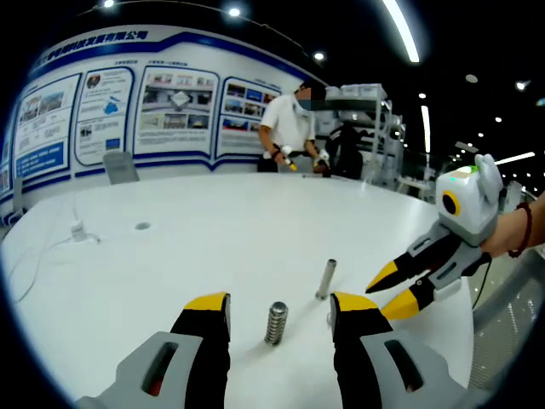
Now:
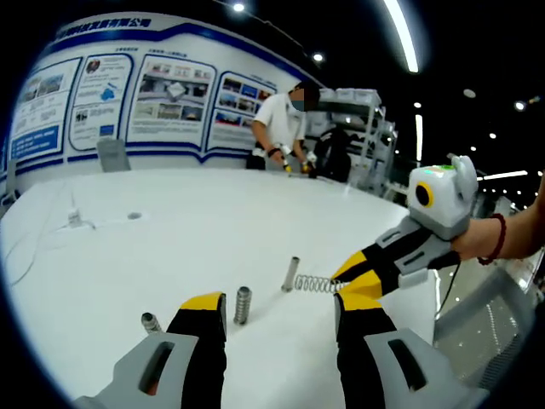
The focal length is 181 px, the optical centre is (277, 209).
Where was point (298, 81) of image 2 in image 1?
[301, 81]
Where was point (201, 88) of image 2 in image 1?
[205, 95]
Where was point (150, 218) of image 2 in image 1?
[159, 228]
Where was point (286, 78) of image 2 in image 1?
[289, 80]
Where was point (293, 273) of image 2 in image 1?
[329, 277]
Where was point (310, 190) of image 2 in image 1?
[325, 190]
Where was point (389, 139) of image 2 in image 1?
[397, 133]
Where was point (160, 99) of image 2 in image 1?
[165, 109]
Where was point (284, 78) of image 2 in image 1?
[288, 80]
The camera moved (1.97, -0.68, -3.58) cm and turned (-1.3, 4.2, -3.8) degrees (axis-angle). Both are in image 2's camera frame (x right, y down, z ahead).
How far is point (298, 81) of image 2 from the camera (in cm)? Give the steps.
Match in image 1: (301, 81)
Lens distortion: too large to triangulate
Estimated depth ≈ 258.6 cm
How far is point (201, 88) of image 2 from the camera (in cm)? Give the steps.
Match in image 1: (205, 95)
Lens distortion: too large to triangulate
Estimated depth ≈ 164.0 cm
